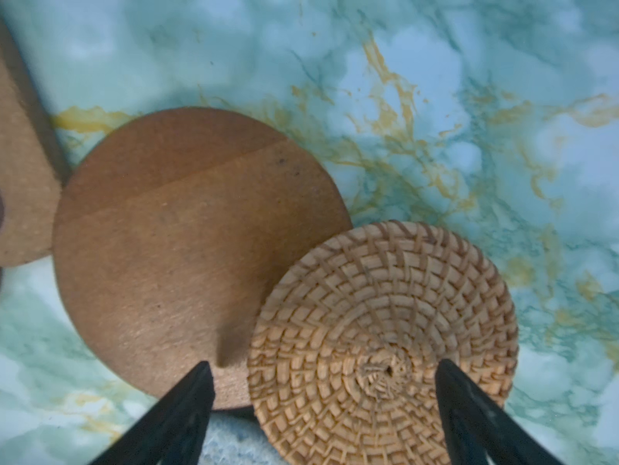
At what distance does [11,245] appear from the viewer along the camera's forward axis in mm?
101

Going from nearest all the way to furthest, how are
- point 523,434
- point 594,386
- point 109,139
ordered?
point 523,434, point 109,139, point 594,386

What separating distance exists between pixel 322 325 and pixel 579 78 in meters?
0.134

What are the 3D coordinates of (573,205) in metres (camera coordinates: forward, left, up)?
(0.108, -0.114, 0.011)

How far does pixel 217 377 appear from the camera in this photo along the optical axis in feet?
0.351

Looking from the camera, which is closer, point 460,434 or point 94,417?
point 460,434

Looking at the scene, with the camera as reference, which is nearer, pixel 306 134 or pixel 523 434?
pixel 523 434

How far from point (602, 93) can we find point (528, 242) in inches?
2.41

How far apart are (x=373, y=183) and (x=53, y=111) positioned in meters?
0.121

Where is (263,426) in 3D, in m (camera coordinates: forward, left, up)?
(0.097, 0.017, -0.067)

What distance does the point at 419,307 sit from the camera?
9.6cm

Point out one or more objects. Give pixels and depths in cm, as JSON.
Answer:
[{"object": "rattan coaster", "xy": [382, 321], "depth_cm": 9.6}, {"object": "brown disc", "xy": [188, 258], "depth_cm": 9.9}]

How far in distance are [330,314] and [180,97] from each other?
0.092 metres

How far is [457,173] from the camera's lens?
0.104 meters

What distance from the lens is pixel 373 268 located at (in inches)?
3.62

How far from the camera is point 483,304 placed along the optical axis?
3.82 inches

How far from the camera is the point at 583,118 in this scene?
101 millimetres

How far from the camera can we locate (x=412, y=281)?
9.3cm
